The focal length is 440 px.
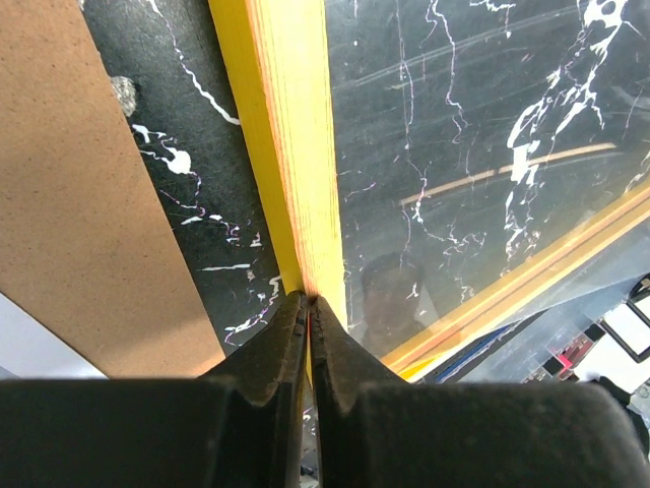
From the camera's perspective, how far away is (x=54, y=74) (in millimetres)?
75

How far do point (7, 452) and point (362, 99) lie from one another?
0.116 metres

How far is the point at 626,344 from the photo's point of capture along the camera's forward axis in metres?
2.090

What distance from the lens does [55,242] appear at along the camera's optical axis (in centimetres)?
9.6

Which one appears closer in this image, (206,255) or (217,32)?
(217,32)

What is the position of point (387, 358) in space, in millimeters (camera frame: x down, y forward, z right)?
(72, 277, 39)

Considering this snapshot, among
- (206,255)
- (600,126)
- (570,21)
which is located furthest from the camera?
(600,126)

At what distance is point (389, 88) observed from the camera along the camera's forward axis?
13.0cm

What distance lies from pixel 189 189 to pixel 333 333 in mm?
52

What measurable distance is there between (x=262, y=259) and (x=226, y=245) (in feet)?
0.058

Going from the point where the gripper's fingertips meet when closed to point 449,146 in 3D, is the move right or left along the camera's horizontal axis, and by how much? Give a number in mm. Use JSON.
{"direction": "right", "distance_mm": 53}

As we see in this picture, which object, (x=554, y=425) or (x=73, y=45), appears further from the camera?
(x=73, y=45)

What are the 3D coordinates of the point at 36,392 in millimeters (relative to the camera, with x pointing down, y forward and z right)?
(11, 32, -22)

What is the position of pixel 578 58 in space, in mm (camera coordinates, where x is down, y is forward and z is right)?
(-74, 178, 102)

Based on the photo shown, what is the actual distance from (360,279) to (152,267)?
3.94 inches

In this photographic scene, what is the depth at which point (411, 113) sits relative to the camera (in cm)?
14.2

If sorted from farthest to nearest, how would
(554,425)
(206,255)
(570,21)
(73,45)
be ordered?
(570,21) > (206,255) > (73,45) > (554,425)

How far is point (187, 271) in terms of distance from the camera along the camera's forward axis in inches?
4.96

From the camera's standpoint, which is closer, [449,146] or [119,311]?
[119,311]

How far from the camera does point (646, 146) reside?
301mm

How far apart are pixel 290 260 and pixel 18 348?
7.6cm

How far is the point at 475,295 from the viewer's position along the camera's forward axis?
299 millimetres

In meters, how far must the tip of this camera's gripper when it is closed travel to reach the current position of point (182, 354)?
0.047

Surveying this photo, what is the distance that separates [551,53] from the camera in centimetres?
16.5

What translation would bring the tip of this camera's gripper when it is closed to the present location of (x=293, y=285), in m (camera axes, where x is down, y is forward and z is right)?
(-0.005, 0.001, -0.005)

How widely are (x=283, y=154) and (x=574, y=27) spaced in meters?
0.129

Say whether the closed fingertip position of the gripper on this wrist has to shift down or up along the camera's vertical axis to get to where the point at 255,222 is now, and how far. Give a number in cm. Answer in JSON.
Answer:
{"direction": "up", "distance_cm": 2.6}
